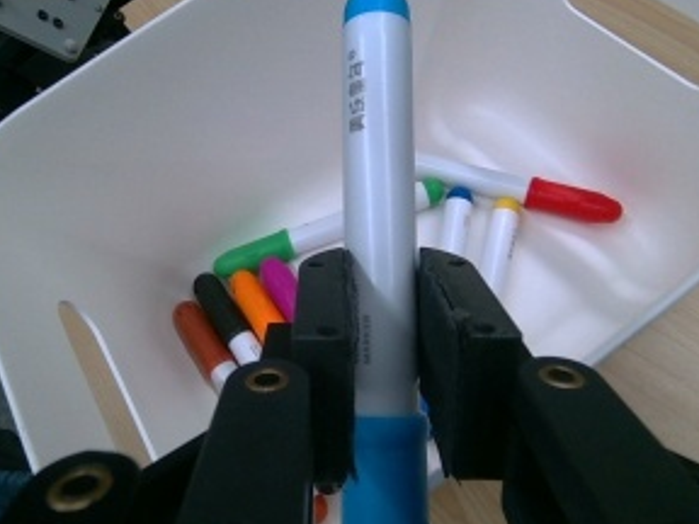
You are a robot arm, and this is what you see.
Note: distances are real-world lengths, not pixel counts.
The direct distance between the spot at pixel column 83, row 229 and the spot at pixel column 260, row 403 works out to 190 mm.
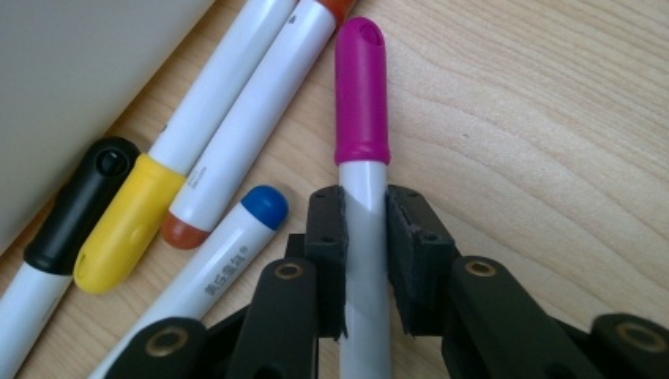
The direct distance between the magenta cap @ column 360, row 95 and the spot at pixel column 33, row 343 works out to 138 mm.
